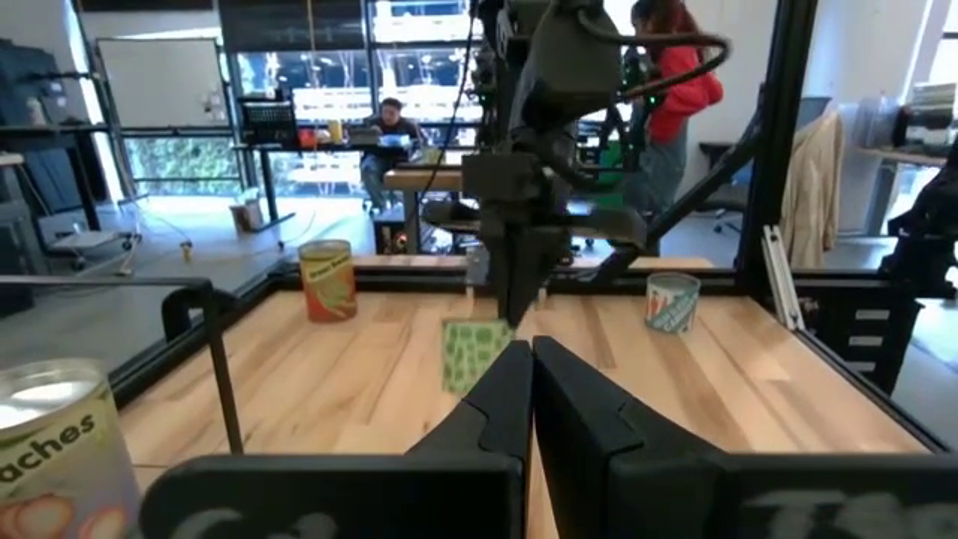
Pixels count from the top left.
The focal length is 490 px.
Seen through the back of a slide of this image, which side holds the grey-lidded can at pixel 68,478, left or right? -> Right.
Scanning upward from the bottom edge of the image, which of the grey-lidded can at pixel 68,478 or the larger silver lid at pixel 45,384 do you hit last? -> The larger silver lid.
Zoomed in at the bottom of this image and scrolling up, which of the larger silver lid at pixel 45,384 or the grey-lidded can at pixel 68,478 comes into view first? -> The grey-lidded can.
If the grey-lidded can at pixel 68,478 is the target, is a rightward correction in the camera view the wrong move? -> Yes.
